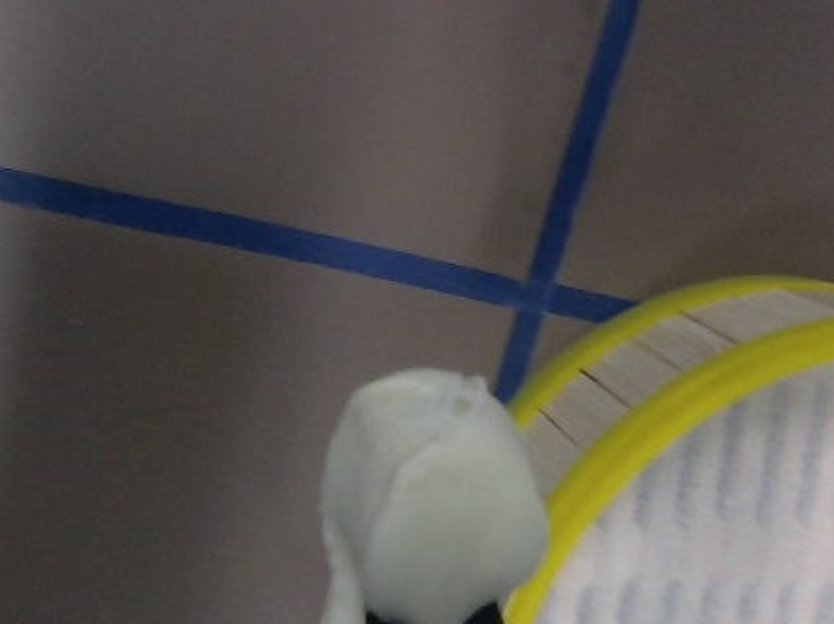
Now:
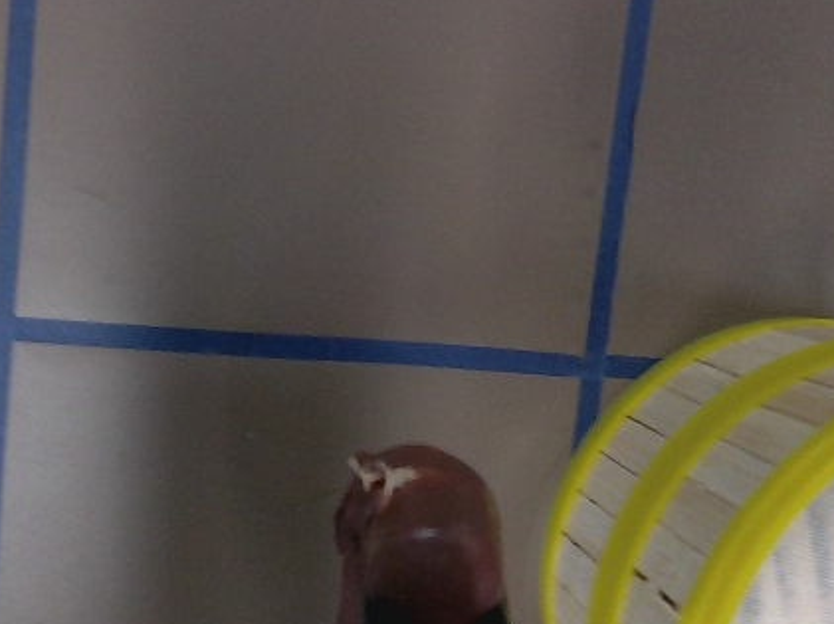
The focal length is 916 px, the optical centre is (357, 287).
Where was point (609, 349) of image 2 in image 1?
[559, 277]
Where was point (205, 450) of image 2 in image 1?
[17, 334]
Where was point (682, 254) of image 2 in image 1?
[673, 172]
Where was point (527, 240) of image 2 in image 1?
[481, 122]
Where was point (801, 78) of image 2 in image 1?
out of view
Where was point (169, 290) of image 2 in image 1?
out of view
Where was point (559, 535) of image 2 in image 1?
hidden
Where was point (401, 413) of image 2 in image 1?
[283, 321]
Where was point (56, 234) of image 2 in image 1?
out of view
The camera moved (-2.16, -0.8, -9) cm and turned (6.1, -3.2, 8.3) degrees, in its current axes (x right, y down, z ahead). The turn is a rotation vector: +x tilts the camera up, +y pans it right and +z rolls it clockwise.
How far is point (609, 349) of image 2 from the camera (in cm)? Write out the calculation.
Same point in image 1: (559, 277)
Lens distortion: small
Corrected for the turn = (559, 277) rotated by (-6.1, 3.2, -8.3) degrees = (617, 342)
Disparity in x = 617 - 609 = 8 px, too small to triangulate
Depth by eye ~ 38.9 cm
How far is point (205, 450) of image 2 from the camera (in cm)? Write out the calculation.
Same point in image 1: (17, 334)
Lens distortion: small
Corrected for the turn = (17, 334) rotated by (-6.1, 3.2, -8.3) degrees = (87, 476)
Disparity in x = 87 - 205 = -118 px
Pixels from centre = 87 - 357 = -270 px
Depth = (focal length * move right - pixels from centre * move ahead) / disparity = (916 * (-2.16) - (-270) * (-9)) / (-118) = (-1978.56 - 2430) / (-118) = -4408.56 / (-118) = 37.4 cm
